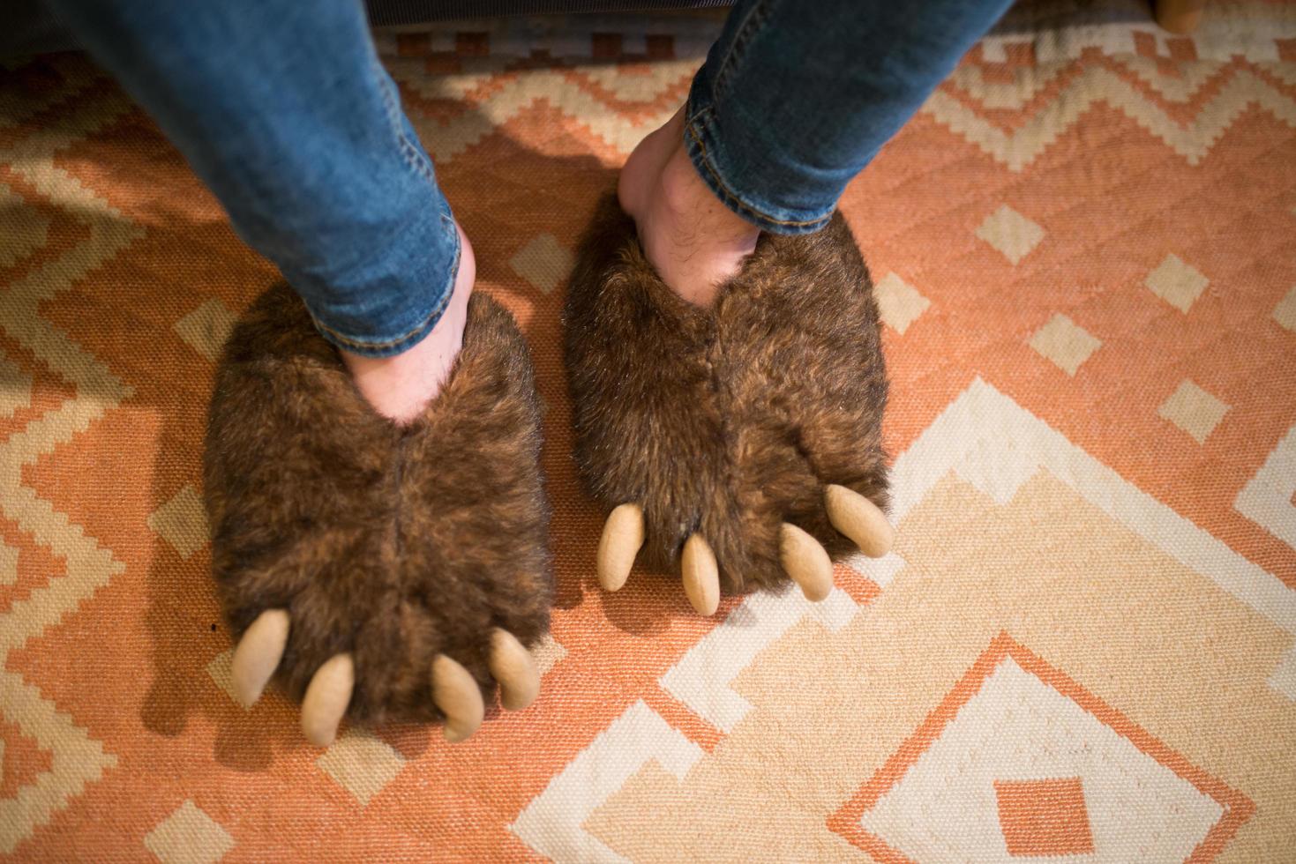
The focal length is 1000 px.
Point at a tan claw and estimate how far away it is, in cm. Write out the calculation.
Pixel: (328, 700)
Edge pixels: (314, 744), (342, 654)
Span in the image = √((342 - 314)² + (744 - 654)²) = 94 px
Physical span ≈ 5.8 cm
Distance = focal length × physical span / span in the image = 1000 × 5.8 / 94 = 61.7 cm
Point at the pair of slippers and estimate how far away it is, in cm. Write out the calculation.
Pixel: (468, 491)
Edge pixels: (219, 579), (883, 367)
Span in the image = √((883 - 219)² + (579 - 367)²) = 697 px
Physical span ≈ 47.8 cm
Distance = focal length × physical span / span in the image = 1000 × 47.8 / 697 = 68.6 cm
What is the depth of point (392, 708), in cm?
63.9
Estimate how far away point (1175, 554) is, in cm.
81.5
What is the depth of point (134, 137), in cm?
87.7
